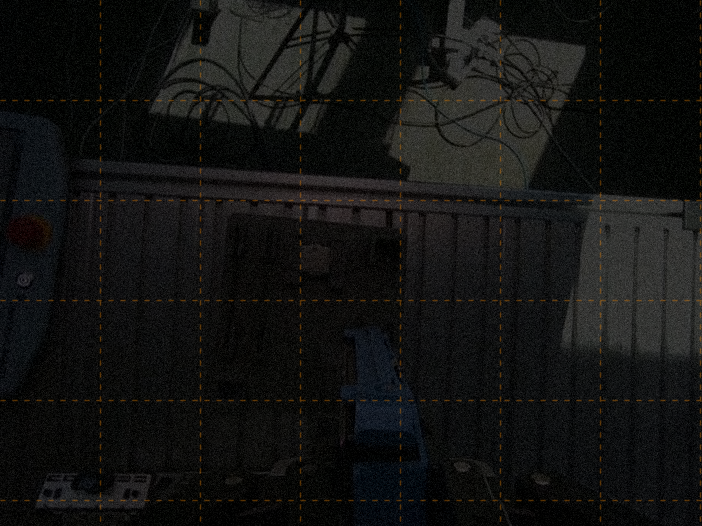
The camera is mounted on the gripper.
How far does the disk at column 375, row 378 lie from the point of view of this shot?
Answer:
14.9 centimetres.
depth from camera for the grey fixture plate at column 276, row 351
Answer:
49.1 centimetres.
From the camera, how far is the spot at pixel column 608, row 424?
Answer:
53.4 centimetres.
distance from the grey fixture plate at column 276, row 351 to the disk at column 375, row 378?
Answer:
35.9 centimetres.
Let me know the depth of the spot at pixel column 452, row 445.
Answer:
51.6 centimetres.
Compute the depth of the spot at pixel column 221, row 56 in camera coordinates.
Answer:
135.0 centimetres.
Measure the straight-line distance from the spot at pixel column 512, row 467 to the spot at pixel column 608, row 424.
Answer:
13.3 centimetres.
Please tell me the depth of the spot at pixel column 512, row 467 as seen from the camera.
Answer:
52.1 centimetres.
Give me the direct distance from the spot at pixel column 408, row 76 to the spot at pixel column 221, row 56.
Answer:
59.4 centimetres.
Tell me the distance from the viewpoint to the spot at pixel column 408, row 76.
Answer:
140.0 centimetres.
